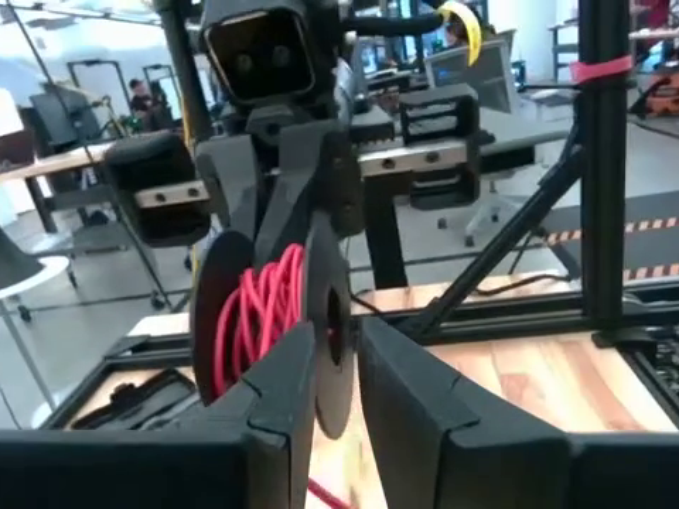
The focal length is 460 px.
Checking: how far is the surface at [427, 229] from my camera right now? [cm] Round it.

328 cm

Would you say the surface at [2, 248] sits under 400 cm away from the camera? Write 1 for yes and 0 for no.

1

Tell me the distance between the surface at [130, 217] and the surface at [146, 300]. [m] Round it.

3.09 m

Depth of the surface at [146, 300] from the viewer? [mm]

3056 mm

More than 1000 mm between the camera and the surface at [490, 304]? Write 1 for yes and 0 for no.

0

